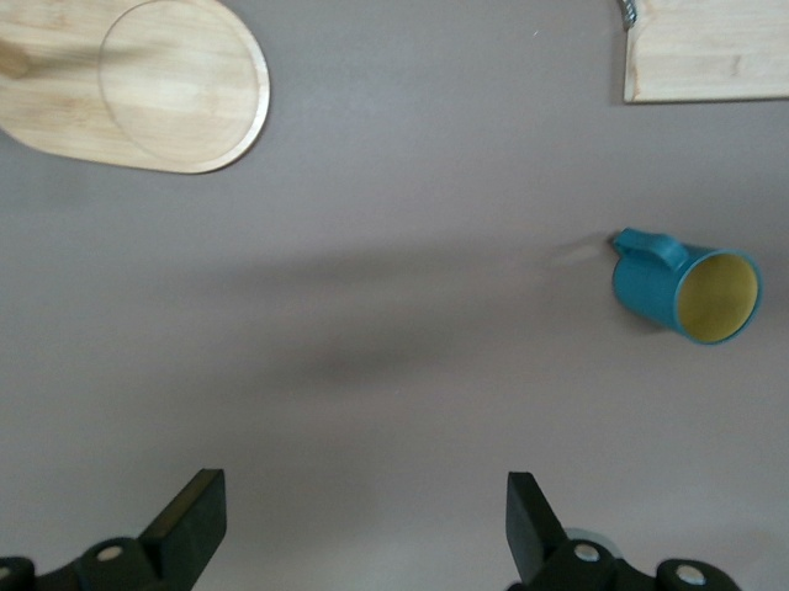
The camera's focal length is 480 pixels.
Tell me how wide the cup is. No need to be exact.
3 inches

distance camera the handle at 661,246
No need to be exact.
15 inches

